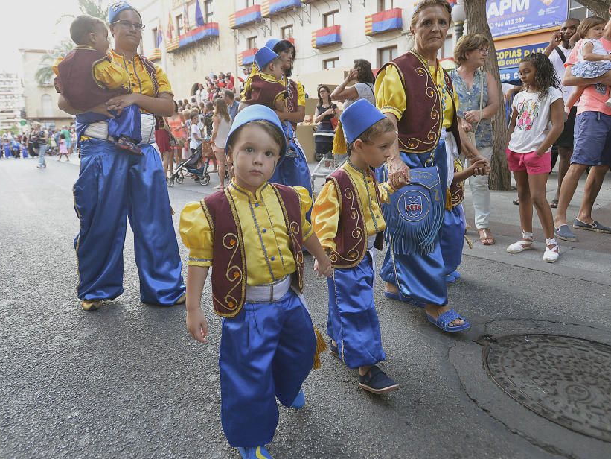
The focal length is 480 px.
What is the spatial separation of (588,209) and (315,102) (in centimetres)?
1209

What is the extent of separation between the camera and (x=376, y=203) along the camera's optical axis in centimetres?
255

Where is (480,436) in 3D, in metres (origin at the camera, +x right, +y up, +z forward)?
(0.75, -0.89, 2.07)

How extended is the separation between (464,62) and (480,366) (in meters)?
2.68

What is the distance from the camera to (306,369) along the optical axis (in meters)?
2.05

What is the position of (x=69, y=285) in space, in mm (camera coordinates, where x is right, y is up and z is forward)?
(-2083, -495, 4194)

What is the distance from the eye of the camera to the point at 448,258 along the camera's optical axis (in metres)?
3.56

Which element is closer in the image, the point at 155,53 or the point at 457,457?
the point at 457,457

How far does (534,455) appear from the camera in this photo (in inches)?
76.3

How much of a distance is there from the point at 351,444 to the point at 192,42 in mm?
36877

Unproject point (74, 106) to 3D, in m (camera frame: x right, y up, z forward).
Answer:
(-1.62, 0.86, 3.33)

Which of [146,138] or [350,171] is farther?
[146,138]

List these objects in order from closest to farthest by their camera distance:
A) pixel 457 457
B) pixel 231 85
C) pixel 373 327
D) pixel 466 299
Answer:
1. pixel 457 457
2. pixel 373 327
3. pixel 466 299
4. pixel 231 85

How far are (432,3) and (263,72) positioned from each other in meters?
1.99

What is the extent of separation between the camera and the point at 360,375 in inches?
96.3

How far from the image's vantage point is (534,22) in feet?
53.4

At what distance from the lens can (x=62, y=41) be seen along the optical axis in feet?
177

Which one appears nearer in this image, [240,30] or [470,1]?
[470,1]

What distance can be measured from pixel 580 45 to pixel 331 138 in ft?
14.1

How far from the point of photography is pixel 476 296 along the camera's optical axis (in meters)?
3.65

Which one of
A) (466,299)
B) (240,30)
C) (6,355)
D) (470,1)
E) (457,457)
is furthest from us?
(240,30)

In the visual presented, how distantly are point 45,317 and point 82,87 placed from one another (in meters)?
1.67

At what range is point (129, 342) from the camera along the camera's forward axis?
9.94ft
